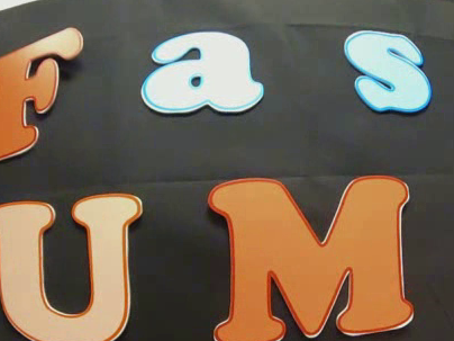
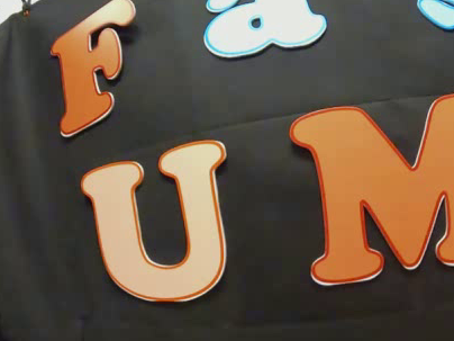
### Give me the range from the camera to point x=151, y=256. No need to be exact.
64cm.

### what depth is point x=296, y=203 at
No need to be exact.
57cm.

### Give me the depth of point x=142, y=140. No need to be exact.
69cm.

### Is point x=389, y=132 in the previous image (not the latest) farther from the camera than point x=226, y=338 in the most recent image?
Yes.

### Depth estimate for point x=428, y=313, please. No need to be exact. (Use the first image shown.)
56cm.

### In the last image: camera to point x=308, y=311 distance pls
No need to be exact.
54cm.

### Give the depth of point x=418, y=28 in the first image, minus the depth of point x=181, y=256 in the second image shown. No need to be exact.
28cm.

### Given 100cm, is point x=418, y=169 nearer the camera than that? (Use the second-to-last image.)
Yes.

